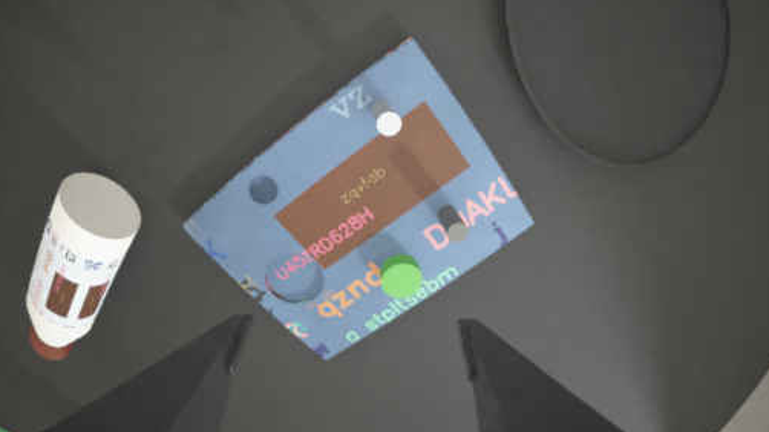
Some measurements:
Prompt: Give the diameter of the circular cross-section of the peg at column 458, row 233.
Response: Around 9 millimetres.

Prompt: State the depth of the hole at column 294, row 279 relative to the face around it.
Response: Around 3 millimetres.

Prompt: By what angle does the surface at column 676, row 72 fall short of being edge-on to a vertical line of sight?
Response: Around 90°.

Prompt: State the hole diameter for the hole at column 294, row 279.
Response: Around 30 millimetres.

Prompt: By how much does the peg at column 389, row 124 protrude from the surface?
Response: Around 32 millimetres.

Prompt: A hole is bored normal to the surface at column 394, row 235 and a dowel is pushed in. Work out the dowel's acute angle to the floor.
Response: Around 90°.

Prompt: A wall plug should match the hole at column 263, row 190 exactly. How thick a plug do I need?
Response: Around 14 millimetres.

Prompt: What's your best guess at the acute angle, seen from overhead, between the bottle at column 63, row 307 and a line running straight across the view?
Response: Around 48°.

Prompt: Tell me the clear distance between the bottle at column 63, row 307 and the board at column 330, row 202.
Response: Around 21 millimetres.

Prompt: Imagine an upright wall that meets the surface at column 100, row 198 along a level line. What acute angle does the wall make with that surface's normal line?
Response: Around 90°.

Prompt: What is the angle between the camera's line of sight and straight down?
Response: Around 25°.

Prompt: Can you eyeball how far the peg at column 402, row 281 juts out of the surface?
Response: Around 9 millimetres.

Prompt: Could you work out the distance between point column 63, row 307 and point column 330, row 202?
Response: Around 145 millimetres.

